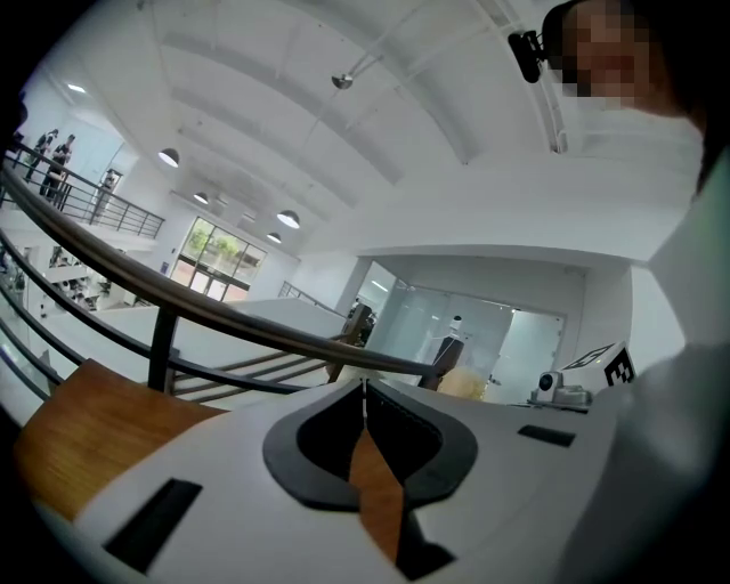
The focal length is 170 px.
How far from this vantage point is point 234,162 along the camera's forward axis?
337.6 cm

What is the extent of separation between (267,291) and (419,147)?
20.440 feet

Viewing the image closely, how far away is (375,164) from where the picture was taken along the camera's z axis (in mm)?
2727

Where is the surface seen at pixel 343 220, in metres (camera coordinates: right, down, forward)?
(-0.486, -1.883, 4.245)

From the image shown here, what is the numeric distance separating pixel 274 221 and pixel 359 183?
379.7 centimetres

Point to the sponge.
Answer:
(462, 384)

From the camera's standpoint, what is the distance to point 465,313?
125.04 inches

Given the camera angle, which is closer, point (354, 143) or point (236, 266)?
point (354, 143)

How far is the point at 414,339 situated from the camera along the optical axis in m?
3.812

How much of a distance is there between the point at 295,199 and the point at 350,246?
2.634 m

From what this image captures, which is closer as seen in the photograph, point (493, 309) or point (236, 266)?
point (493, 309)

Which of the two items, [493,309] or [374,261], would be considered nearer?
[493,309]

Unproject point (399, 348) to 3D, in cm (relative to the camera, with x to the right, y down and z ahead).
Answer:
(88.7, 132.2, 397.4)

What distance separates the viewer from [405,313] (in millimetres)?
4272

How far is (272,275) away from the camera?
6.013m

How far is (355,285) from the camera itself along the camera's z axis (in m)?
3.579

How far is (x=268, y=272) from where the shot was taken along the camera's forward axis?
597.3 centimetres

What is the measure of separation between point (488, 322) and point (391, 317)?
223.5 centimetres
